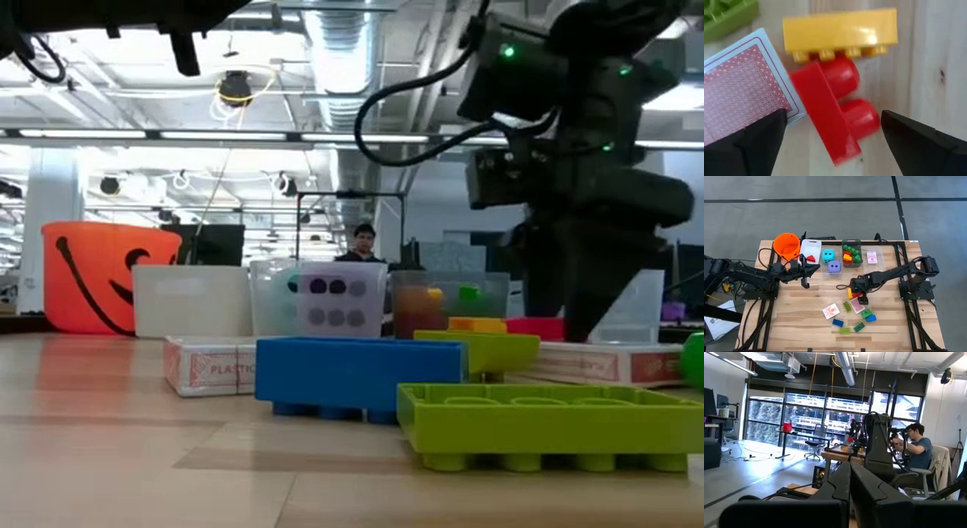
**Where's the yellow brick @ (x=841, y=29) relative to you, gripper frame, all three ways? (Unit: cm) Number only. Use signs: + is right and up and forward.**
[+0.1, +5.5, -0.7]

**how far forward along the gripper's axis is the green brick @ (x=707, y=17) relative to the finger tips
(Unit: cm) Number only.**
1.2

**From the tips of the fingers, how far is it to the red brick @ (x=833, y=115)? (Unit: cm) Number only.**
1.9

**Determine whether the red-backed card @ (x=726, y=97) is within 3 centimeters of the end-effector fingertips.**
No

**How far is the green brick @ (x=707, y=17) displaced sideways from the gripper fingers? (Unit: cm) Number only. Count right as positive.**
-8.1

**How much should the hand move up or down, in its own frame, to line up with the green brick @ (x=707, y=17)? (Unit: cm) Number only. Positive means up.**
+6.3

